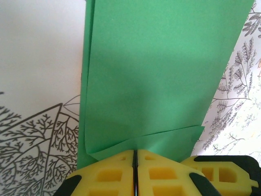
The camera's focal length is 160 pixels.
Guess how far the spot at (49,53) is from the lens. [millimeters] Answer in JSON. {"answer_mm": 51}
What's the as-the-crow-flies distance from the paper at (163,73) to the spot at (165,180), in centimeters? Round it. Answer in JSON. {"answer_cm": 5}
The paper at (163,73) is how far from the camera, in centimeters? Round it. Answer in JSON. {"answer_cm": 8}
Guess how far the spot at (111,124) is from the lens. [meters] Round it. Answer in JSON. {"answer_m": 0.08}
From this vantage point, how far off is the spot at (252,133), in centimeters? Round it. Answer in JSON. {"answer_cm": 24}
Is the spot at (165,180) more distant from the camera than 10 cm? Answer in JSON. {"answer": false}
